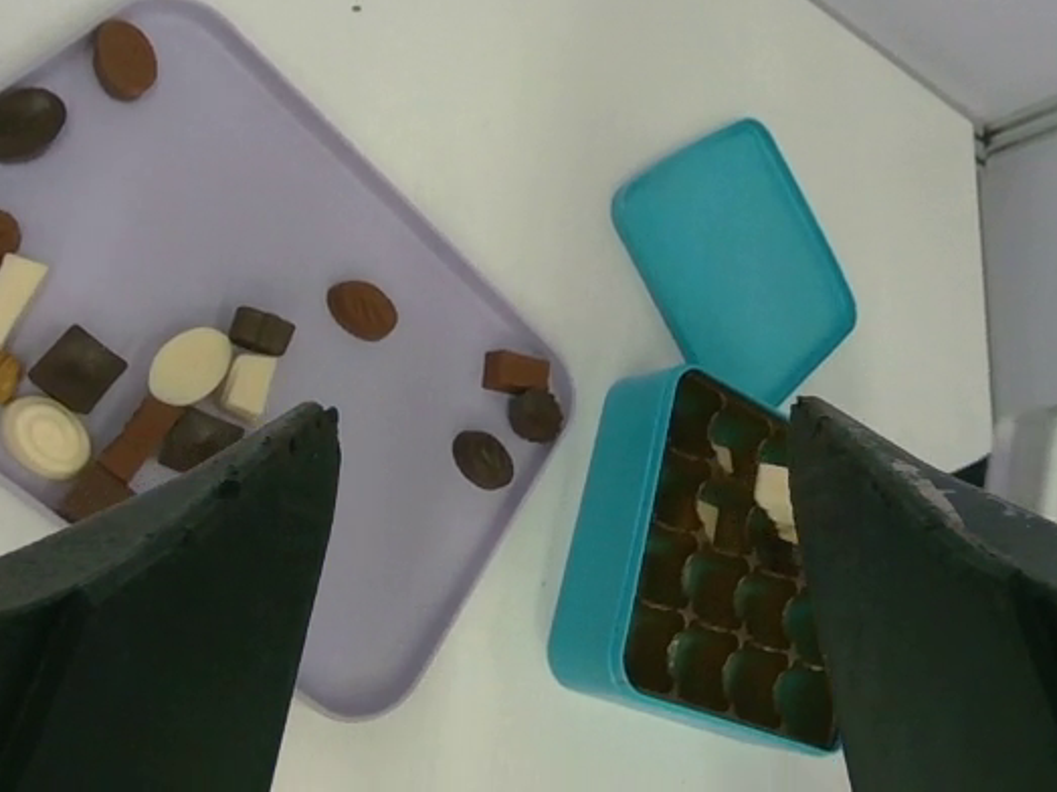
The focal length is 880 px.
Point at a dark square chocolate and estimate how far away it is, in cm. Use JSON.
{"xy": [77, 366], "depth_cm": 34.2}
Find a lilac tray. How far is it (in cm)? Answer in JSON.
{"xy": [203, 205], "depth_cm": 40.6}
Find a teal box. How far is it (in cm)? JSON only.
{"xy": [680, 641], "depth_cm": 45.8}
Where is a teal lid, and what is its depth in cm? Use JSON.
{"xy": [716, 225], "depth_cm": 62.2}
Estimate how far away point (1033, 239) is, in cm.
90.5
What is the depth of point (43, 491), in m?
0.339
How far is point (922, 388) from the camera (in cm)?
73.8
